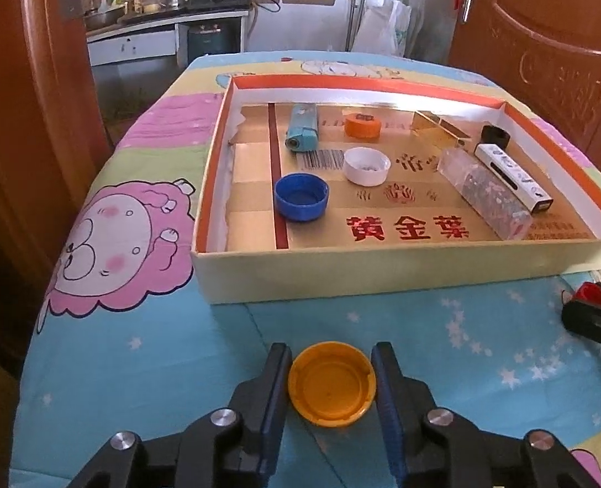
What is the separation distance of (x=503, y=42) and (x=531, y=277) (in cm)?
90.9

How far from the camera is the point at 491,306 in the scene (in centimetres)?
15.1

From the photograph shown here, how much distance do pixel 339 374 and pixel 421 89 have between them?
0.300 m

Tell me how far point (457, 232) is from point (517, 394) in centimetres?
10.4

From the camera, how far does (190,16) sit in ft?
4.134

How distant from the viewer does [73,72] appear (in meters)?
0.182

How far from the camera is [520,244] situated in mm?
141

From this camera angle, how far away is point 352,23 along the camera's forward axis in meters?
1.755

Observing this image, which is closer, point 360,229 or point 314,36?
point 360,229

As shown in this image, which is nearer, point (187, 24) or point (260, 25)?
point (187, 24)

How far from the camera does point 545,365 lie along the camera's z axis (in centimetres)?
12.5

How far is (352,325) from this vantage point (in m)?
0.143

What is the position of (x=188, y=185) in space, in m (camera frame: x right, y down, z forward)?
(-0.074, -0.039, 0.213)

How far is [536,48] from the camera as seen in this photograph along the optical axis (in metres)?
0.591

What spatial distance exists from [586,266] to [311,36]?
2.104 metres

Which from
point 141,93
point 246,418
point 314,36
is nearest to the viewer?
point 246,418

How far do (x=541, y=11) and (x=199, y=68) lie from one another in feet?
2.630

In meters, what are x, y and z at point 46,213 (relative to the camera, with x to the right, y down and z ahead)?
(-0.169, -0.023, 0.178)

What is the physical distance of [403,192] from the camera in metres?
0.212

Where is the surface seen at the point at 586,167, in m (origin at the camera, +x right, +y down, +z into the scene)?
(0.349, -0.104, 0.302)

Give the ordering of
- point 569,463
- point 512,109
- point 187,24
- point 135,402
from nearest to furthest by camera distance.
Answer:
point 569,463, point 135,402, point 512,109, point 187,24

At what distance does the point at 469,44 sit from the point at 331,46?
1.221 m

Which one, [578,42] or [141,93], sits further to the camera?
[141,93]
